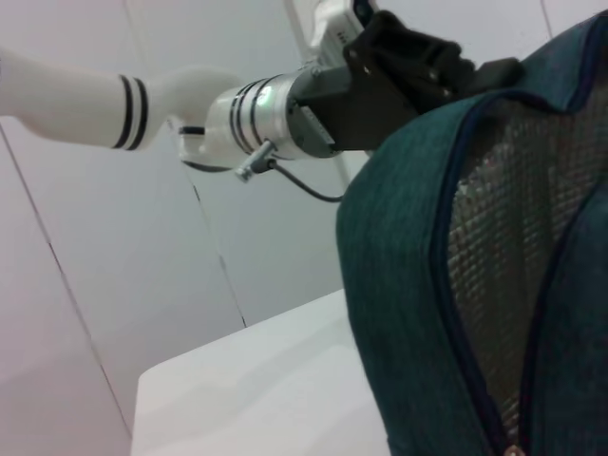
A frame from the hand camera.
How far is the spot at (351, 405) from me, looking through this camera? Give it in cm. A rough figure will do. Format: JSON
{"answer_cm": 44}
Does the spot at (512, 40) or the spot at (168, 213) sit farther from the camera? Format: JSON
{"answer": "spot at (168, 213)"}
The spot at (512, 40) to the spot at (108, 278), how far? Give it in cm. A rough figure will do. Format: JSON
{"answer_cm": 99}
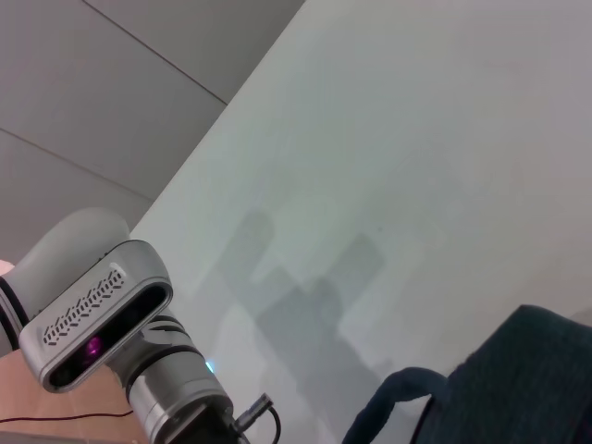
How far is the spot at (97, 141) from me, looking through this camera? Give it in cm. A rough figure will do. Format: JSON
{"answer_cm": 135}
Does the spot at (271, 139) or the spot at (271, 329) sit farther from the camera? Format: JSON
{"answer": "spot at (271, 139)"}
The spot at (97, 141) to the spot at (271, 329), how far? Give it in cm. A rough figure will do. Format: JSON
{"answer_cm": 97}
